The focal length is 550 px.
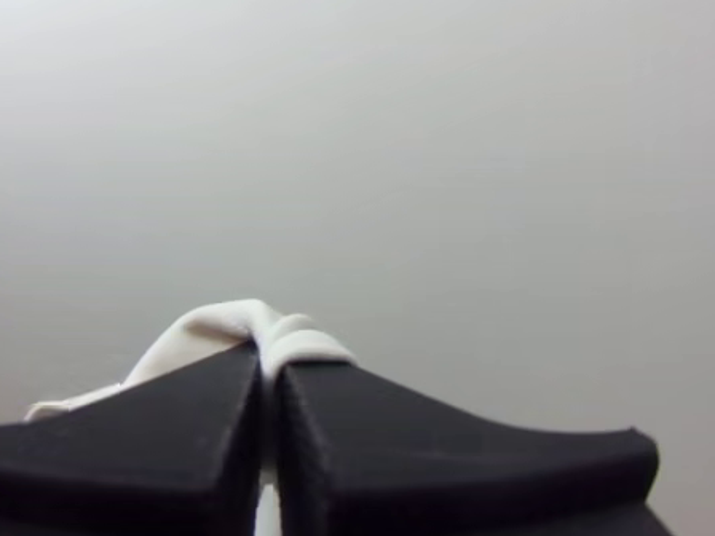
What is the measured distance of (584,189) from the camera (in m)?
0.530

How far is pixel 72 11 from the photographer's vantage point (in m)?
0.621

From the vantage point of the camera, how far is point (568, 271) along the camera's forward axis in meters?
0.537

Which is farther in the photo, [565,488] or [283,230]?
[283,230]

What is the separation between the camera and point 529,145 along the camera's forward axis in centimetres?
53.6

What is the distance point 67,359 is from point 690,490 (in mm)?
798

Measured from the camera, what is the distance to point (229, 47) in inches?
23.03

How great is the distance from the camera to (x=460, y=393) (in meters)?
0.563

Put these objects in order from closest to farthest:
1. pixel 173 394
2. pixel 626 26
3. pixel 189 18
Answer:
pixel 173 394
pixel 626 26
pixel 189 18

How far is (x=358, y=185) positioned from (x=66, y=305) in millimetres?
407

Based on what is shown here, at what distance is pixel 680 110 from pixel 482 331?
32.3cm

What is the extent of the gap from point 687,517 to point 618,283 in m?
0.317

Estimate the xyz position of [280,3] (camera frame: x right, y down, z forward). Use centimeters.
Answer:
(-8.2, -30.1, 57.1)

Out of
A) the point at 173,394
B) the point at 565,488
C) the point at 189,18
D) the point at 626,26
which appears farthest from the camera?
the point at 189,18

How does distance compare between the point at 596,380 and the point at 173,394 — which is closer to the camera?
the point at 173,394

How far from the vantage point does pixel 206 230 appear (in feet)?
1.969

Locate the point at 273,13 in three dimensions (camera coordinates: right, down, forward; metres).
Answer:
(-0.090, -0.290, 0.573)

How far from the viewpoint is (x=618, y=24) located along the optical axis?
51.0 centimetres

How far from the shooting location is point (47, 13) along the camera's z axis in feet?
2.060

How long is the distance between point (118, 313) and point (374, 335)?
1.022 feet

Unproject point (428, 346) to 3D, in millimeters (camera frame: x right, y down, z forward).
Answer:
(75, 82, 565)

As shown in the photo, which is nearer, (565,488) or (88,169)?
(565,488)

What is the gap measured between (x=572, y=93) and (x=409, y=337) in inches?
12.08
